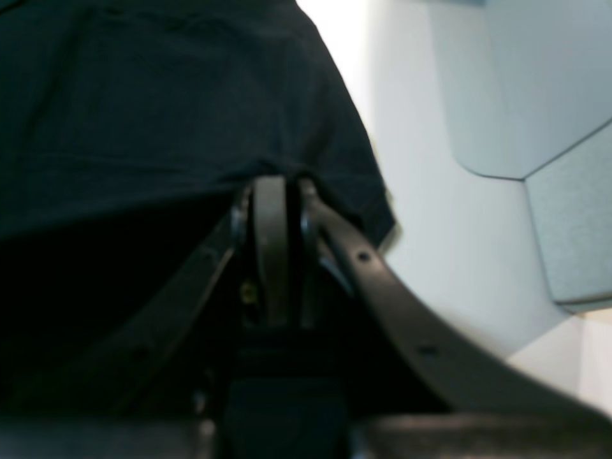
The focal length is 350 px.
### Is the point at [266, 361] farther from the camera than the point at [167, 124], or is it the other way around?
point at [167, 124]

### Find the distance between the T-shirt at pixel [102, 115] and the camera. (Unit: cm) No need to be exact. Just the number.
25

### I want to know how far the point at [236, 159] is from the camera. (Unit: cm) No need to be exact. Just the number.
25

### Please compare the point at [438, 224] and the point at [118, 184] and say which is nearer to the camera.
point at [118, 184]

